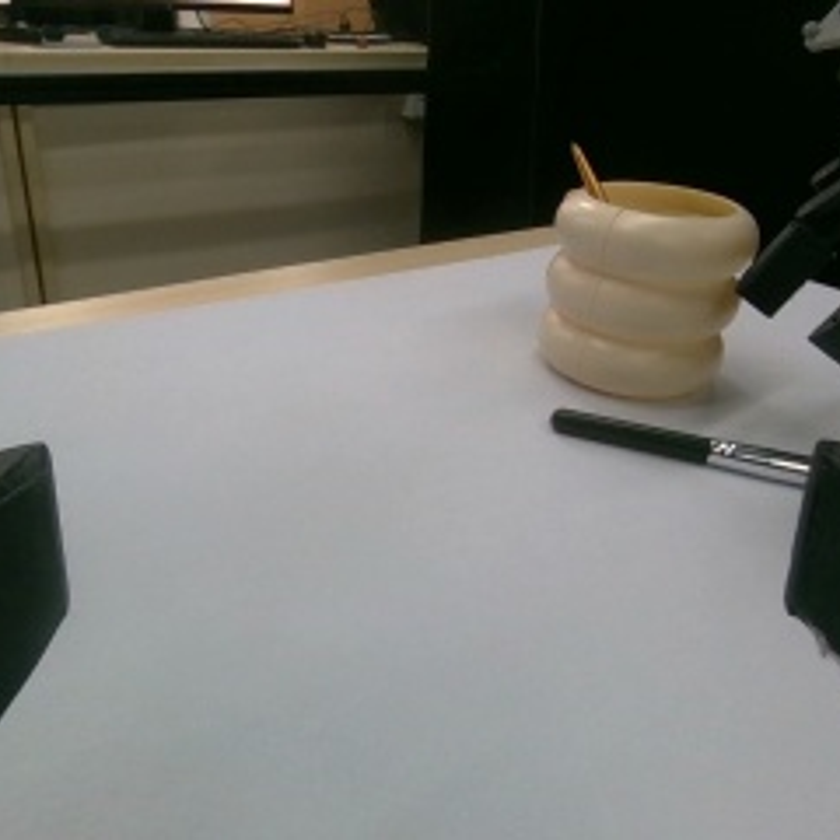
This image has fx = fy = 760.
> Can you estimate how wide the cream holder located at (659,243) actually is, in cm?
roughly 9.8 centimetres
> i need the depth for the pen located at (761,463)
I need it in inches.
Estimated at 13.7 inches.
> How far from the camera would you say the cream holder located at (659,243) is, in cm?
Its depth is about 36.7 centimetres.
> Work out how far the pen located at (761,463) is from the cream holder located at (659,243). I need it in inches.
My estimate is 4.5 inches.
